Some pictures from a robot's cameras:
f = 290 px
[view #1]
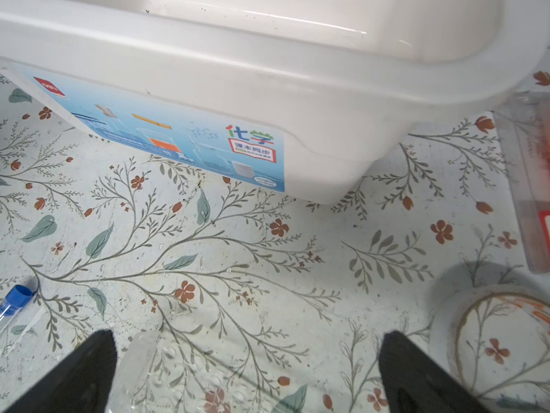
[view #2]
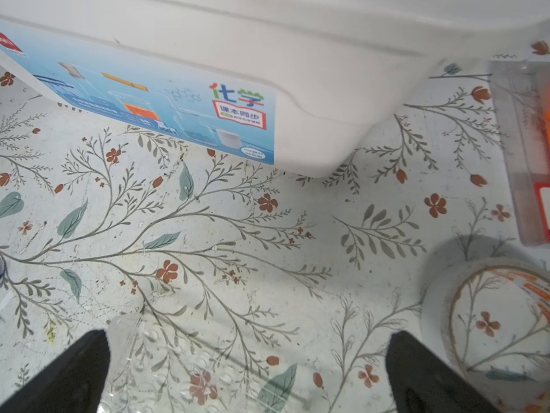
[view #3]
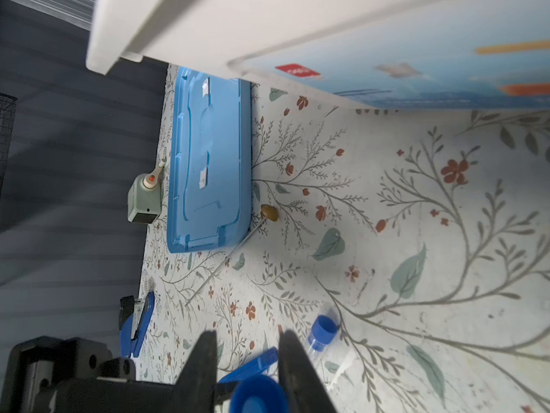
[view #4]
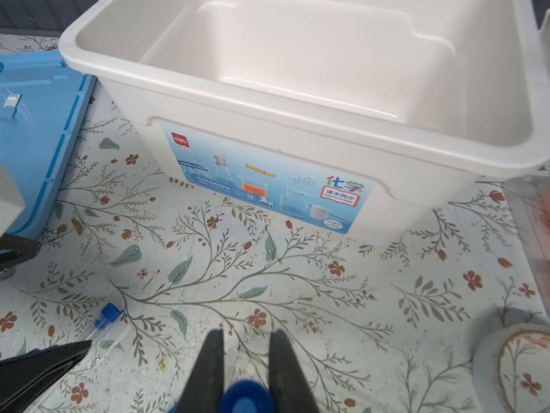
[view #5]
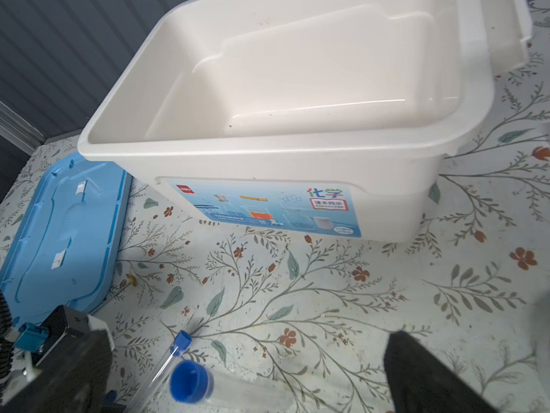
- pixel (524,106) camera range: 322 mm
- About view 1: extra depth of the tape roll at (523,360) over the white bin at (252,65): 132 mm
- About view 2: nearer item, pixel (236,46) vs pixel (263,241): Pixel (236,46)
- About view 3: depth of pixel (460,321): 158 mm
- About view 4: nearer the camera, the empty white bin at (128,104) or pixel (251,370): The empty white bin at (128,104)
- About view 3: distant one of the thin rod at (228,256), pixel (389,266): The thin rod at (228,256)
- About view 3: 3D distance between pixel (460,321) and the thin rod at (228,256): 241 mm
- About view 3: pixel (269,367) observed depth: 269 mm
